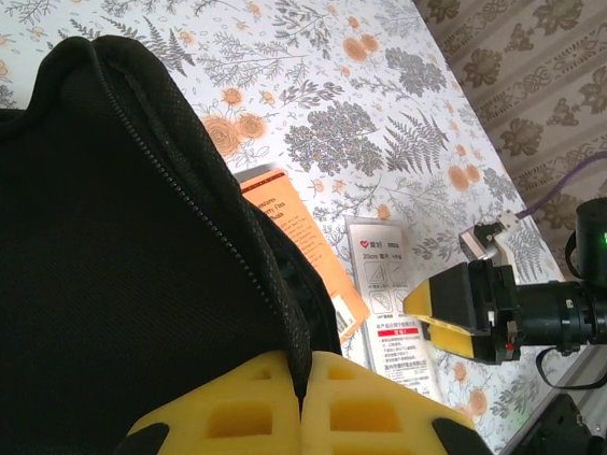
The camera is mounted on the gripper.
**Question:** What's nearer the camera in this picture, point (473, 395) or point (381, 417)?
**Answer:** point (381, 417)

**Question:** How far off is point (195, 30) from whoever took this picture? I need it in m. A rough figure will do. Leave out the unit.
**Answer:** 0.46

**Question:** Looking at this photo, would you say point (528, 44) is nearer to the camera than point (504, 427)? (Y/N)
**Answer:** N

